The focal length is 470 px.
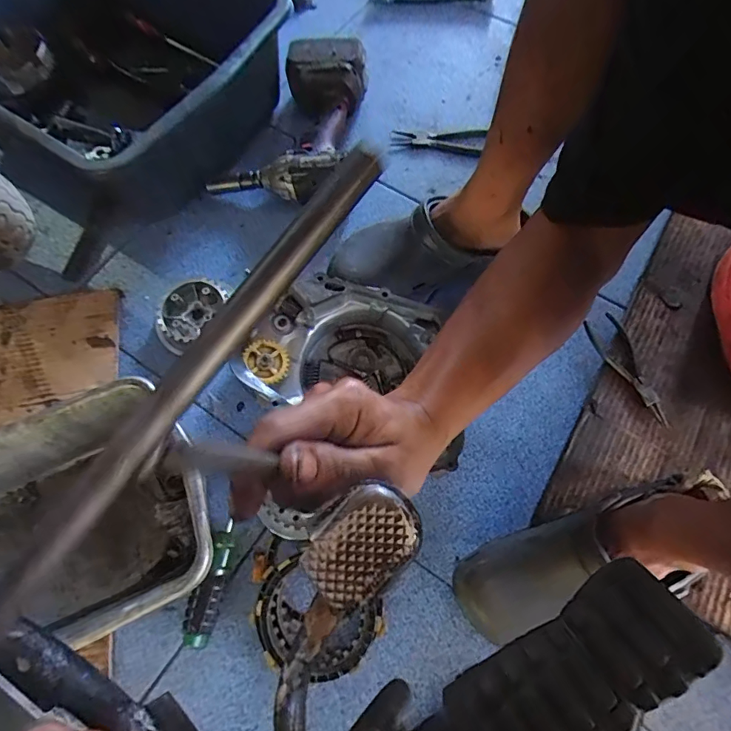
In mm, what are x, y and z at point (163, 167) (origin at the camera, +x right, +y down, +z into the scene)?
(-262, -256, 606)

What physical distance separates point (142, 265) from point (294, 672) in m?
0.541

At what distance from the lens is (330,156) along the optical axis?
62.0 centimetres

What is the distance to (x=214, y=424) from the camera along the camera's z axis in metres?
0.558

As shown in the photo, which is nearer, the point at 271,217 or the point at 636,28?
the point at 636,28

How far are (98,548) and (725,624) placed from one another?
0.641m

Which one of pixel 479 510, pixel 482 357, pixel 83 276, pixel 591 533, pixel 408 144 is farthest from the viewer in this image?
pixel 408 144

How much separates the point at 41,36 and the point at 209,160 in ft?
1.140

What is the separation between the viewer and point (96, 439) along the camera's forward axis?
53.1 centimetres

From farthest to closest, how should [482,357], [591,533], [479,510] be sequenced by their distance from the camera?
[479,510]
[591,533]
[482,357]

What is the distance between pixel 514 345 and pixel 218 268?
44.7 cm

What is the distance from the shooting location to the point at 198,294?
601 mm

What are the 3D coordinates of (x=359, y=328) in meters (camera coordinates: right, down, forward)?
(-0.008, -0.045, 0.562)

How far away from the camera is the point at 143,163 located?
57.8cm

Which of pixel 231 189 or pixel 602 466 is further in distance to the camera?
pixel 231 189

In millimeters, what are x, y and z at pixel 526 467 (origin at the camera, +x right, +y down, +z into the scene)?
(181, 116, 529)

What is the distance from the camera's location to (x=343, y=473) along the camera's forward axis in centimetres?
21.5

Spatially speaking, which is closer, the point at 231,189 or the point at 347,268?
the point at 347,268

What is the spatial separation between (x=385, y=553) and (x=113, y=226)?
658 millimetres

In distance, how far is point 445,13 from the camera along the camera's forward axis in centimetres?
81.4

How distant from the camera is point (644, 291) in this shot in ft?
1.932

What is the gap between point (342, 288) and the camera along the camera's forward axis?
1.661 ft

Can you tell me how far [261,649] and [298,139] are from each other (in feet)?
2.078
